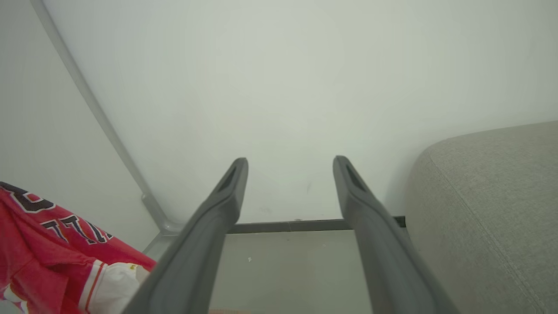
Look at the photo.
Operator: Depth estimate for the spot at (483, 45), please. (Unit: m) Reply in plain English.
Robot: The spot at (483, 45) appears at a camera distance of 0.396 m.
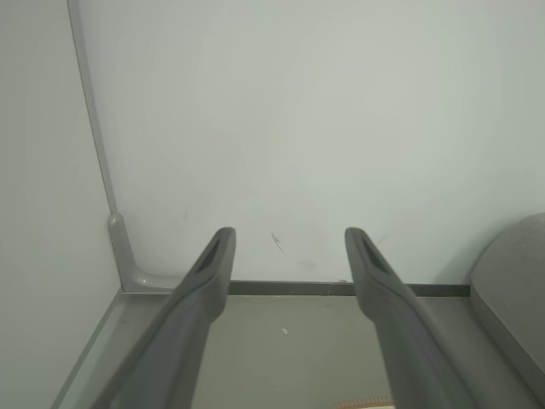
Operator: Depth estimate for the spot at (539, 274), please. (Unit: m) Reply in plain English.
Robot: The spot at (539, 274) appears at a camera distance of 0.492 m.
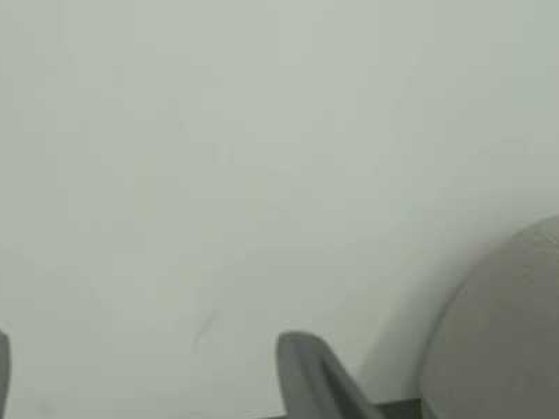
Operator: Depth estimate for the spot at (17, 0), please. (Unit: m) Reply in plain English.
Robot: The spot at (17, 0) appears at a camera distance of 0.470 m.
